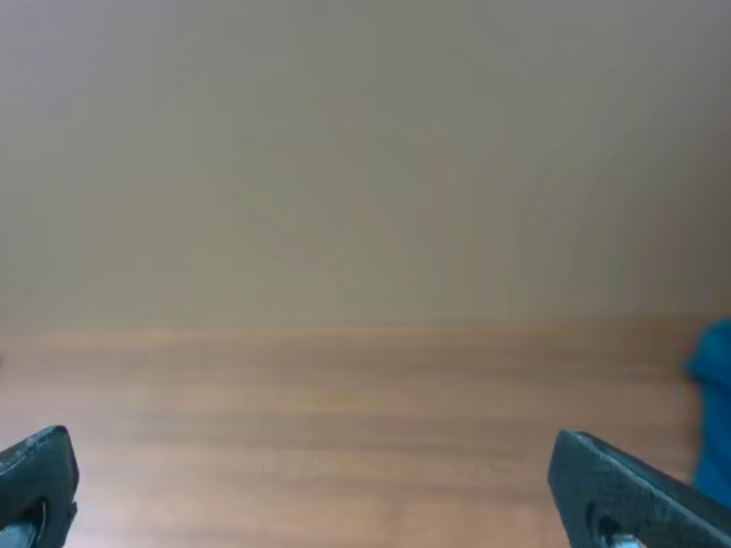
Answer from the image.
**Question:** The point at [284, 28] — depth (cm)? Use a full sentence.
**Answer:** The z-distance from the camera to the point at [284, 28] is 51.1cm.

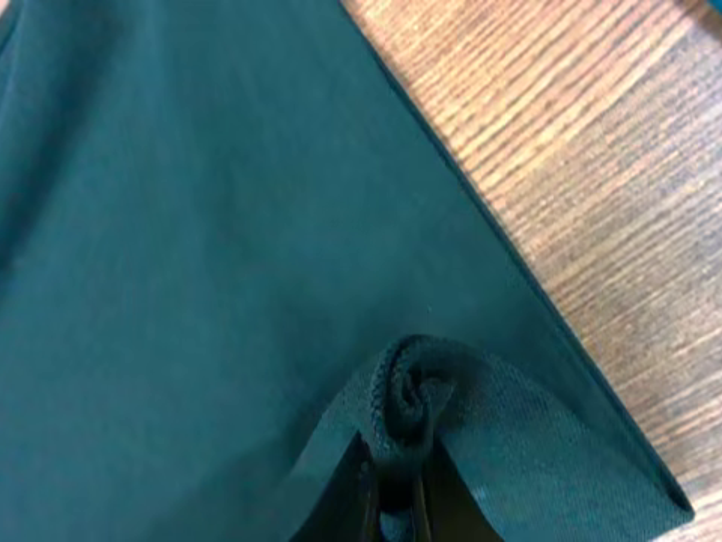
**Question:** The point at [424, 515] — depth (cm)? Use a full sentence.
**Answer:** The z-distance from the camera to the point at [424, 515] is 6.1cm.

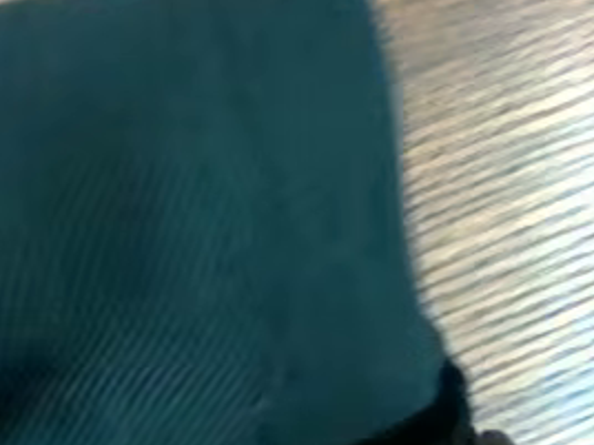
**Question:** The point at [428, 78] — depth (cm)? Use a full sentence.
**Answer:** The z-distance from the camera to the point at [428, 78] is 10.6cm.

